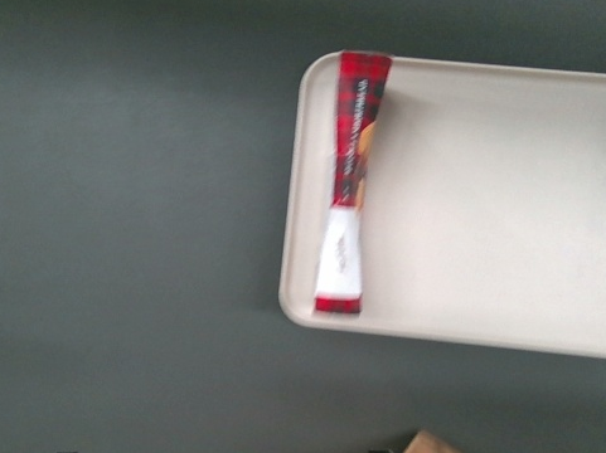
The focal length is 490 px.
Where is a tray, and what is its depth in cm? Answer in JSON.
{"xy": [509, 233], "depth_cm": 48.4}
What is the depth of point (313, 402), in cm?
53.5
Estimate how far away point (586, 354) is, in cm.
50.1
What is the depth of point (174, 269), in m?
0.519
